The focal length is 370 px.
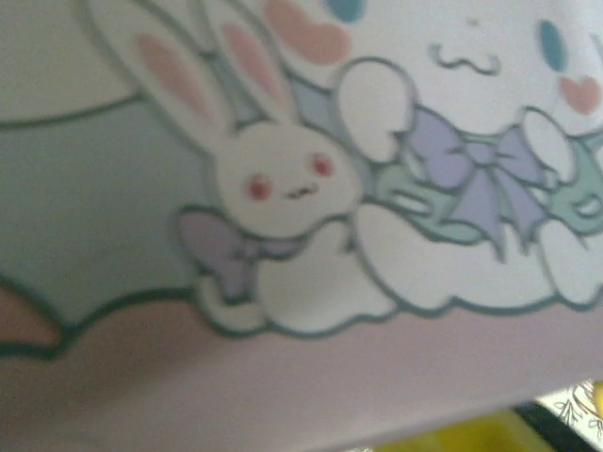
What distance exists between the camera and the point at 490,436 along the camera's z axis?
2.35 inches

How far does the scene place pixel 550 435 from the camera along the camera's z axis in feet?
0.178

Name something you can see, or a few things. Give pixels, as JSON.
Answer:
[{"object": "tin", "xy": [283, 188]}]
